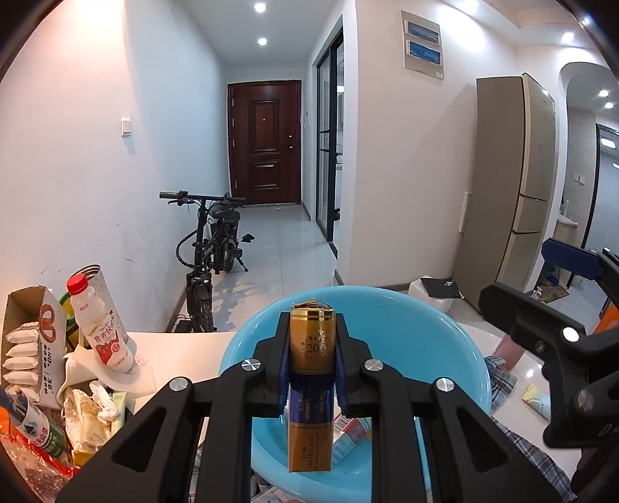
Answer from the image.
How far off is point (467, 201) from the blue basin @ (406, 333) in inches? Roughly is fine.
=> 66 inches.
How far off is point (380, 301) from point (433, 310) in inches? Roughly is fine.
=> 3 inches.
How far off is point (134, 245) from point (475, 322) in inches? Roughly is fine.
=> 87 inches.
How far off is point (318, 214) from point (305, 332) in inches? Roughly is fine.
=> 119 inches.
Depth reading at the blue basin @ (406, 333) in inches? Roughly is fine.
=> 13 inches.
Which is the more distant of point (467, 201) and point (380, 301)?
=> Point (467, 201).
